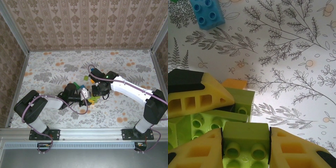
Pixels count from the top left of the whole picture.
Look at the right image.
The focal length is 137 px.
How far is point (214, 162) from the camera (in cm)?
6.3
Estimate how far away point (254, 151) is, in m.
0.083
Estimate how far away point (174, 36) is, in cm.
21.0
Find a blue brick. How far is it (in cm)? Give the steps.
Position in the image: (206, 12)
Opposite edges: (195, 16), (220, 7)
Size in the image = √((220 − 195)² + (16 − 7)²) = 27 px
Physical size ≈ 3.4 cm
Distance from the camera = focal length × physical size ÷ size in the image = 137 × 3.4 ÷ 27 = 17.3 cm
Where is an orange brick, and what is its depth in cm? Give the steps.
Position in the image: (234, 84)
Opposite edges: (223, 82), (246, 85)
Size in the image = √((246 − 223)² + (85 − 82)²) = 23 px
Physical size ≈ 3.4 cm
Distance from the camera = focal length × physical size ÷ size in the image = 137 × 3.4 ÷ 23 = 20.3 cm
